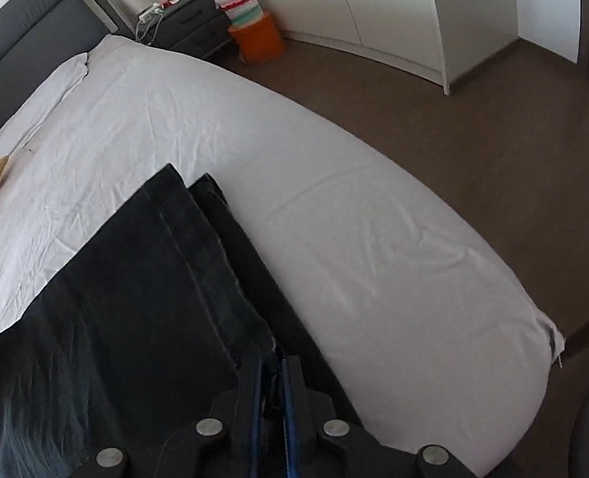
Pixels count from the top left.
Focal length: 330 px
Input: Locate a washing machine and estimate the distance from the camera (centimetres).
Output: Can't see any washing machine.
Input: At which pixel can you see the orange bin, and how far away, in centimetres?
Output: (259, 39), 146.0 cm
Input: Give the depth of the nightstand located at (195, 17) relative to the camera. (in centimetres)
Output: 138.1 cm.
